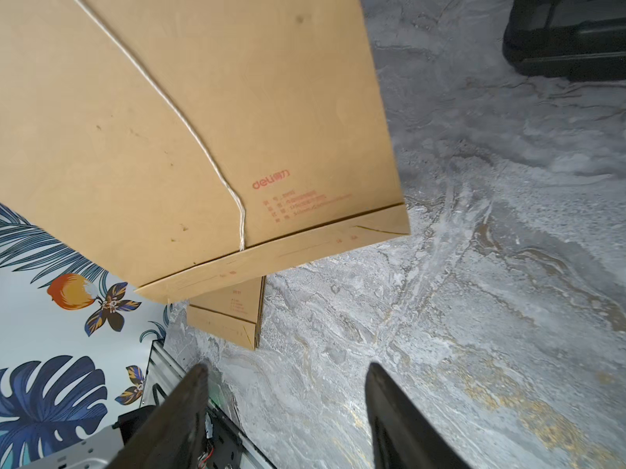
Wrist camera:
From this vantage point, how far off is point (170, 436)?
0.067 m
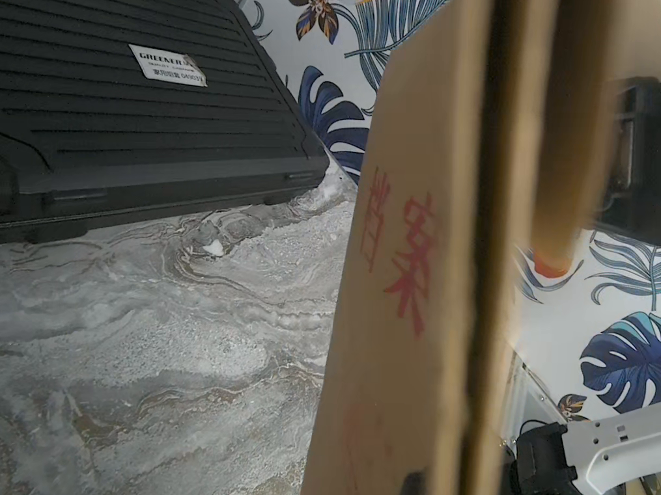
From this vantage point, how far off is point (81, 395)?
0.379 m
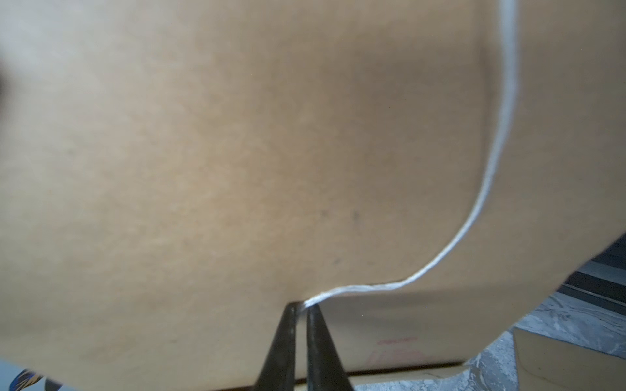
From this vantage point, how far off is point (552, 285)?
0.105 m
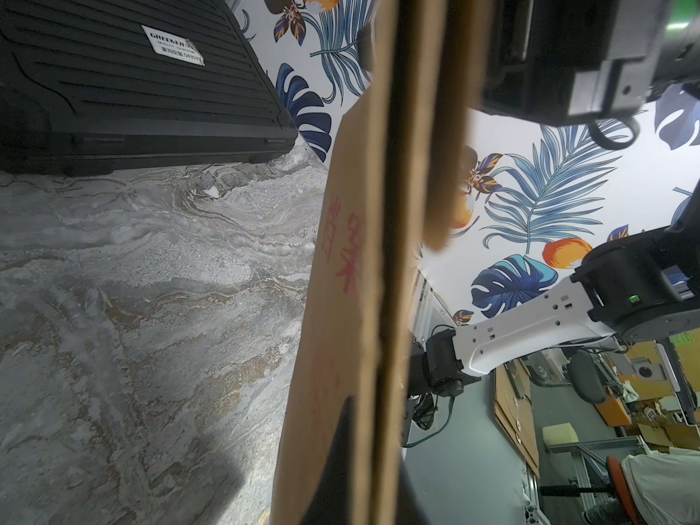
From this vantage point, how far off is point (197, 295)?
0.365 m
